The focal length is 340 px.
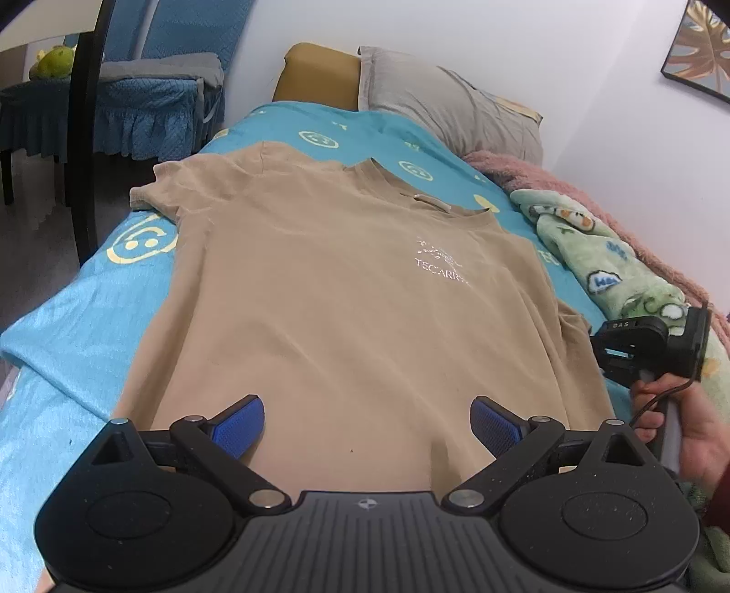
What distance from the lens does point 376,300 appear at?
0.851ft

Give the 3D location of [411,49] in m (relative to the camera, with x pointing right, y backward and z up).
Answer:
(0.137, -0.858, 0.882)

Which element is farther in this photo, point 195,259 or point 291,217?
point 291,217

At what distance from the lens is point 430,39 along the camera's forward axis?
2.723 feet

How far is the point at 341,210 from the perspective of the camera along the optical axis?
0.34 meters

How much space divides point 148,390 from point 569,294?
1.987ft

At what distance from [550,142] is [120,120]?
4.807ft

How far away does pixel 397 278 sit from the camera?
288mm

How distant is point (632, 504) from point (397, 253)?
286 mm

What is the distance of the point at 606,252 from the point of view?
58.2cm

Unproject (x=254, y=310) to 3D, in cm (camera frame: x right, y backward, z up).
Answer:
(-7.3, -20.9, 0.5)

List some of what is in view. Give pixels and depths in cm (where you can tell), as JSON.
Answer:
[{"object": "green fleece blanket", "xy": [607, 260], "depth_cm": 56.9}, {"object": "tan T-shirt", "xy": [347, 292], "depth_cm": 25.3}, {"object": "black post", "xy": [85, 137]}, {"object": "grey pillow", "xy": [447, 101], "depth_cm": 81.8}, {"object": "blue bed sheet", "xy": [82, 329], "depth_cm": 15.9}]

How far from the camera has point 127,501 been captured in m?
0.05

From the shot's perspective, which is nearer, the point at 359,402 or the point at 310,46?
the point at 359,402

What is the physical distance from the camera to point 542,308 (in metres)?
0.34

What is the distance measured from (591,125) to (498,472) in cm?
146.8

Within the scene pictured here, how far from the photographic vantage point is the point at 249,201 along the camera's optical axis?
11.61 inches
